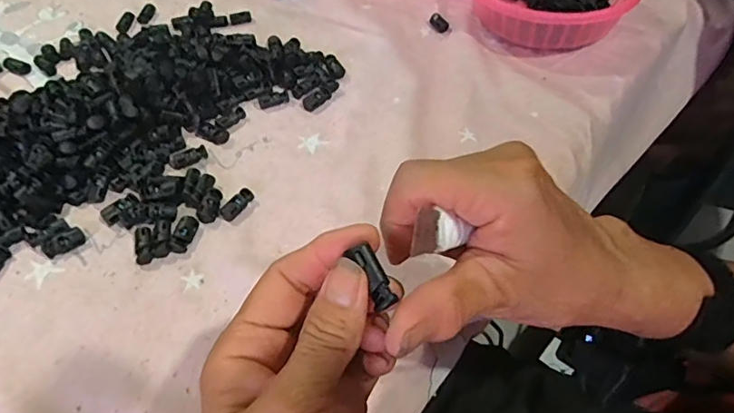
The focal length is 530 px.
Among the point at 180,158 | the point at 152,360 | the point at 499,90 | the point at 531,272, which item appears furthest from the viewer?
the point at 499,90

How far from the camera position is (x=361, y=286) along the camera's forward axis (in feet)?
0.667

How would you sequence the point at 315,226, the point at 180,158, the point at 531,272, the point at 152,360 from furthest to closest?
the point at 180,158 → the point at 315,226 → the point at 152,360 → the point at 531,272

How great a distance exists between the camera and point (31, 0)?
0.608 metres

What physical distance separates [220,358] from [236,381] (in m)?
0.012

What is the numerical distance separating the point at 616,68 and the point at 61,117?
0.485 m

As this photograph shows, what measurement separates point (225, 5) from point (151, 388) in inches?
16.90

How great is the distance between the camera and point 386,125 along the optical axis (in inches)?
17.69

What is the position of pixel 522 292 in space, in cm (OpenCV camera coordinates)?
(6.6, 3.7, 22.4)

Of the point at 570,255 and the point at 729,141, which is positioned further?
the point at 729,141

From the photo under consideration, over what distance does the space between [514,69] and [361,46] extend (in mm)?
149

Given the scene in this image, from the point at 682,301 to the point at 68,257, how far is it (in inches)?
15.19

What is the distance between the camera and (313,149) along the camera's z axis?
44.0cm

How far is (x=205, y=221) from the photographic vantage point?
0.390 metres

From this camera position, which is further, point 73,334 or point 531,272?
point 73,334

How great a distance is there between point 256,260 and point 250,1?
349 mm

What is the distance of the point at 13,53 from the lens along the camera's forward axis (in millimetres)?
534

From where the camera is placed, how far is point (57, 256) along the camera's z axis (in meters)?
0.377

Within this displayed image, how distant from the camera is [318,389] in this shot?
183 millimetres

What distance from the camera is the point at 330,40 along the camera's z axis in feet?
1.749

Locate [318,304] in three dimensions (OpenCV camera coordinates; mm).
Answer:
(-18, 38, 204)

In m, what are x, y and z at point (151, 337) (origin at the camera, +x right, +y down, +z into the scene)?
(-0.136, 0.082, 0.336)
